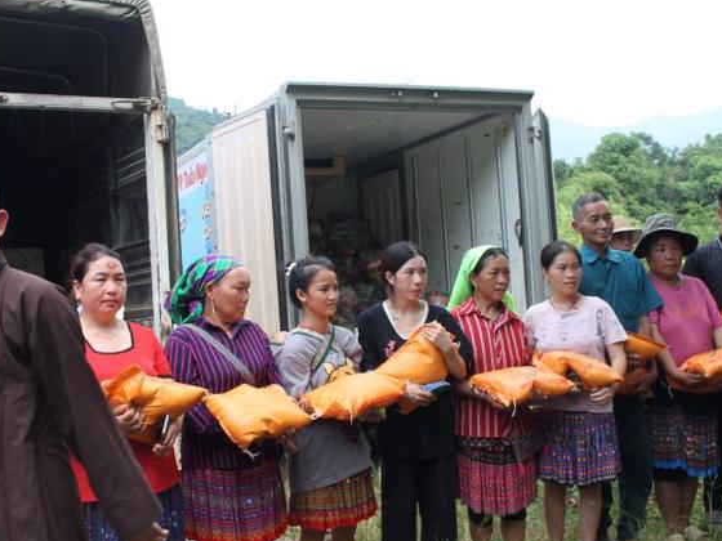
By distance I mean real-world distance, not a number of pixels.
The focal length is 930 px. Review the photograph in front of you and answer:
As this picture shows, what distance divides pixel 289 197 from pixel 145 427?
3337 millimetres

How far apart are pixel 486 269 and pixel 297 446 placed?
3.83 feet

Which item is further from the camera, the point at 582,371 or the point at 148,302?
the point at 148,302

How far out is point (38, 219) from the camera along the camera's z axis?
7843 mm

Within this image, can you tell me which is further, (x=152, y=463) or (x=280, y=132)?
(x=280, y=132)

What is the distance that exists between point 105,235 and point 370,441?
2.41 m

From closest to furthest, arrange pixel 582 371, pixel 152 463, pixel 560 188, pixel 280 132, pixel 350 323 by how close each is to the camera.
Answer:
pixel 152 463
pixel 582 371
pixel 280 132
pixel 350 323
pixel 560 188

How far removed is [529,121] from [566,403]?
11.2 ft

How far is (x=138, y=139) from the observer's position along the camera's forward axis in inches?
231

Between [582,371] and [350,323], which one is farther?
[350,323]

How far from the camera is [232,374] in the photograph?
11.7ft

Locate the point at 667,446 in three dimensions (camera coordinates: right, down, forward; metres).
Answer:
(1.52, 0.87, 4.69)

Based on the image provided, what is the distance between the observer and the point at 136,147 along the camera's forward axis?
19.4ft

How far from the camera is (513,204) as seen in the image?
7243 millimetres

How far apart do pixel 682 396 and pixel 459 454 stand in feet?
4.25

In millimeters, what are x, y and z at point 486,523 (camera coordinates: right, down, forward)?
(561, 1134, 4180)

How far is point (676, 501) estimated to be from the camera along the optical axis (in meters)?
4.75

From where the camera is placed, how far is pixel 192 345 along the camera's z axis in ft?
11.7

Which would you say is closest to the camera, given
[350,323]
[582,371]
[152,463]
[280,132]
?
[152,463]

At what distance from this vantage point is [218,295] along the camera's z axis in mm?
3622

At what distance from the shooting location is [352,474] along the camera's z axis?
374 centimetres

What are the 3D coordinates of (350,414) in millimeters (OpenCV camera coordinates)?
(-42, 546, 3528)

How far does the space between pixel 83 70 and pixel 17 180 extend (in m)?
1.77
